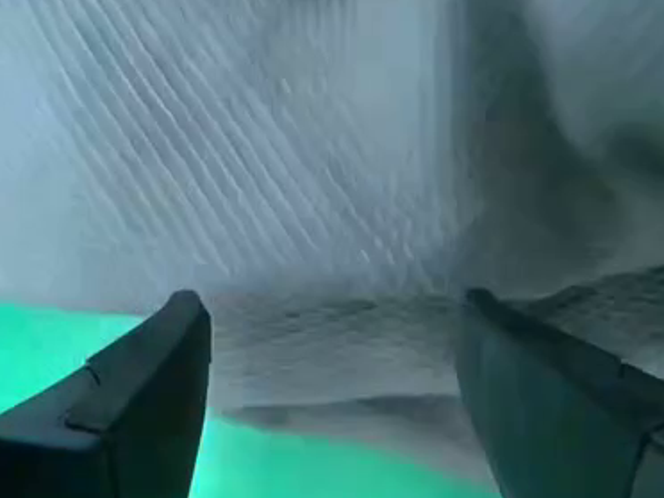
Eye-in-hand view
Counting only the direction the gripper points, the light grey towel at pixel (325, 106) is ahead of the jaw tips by 0.7 centimeters.
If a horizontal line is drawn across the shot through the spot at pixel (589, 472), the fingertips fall above it.
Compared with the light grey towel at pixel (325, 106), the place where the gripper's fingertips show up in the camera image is lower.
